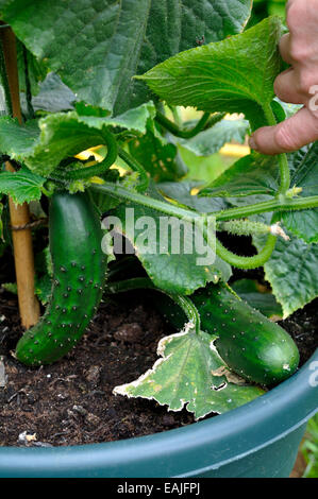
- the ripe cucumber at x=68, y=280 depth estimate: 58.7 centimetres.
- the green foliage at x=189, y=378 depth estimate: 60.5 centimetres.
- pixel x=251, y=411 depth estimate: 54.3 centimetres.
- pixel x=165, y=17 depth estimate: 60.0 centimetres.
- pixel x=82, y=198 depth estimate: 58.1 centimetres.
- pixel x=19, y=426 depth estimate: 59.6 centimetres.
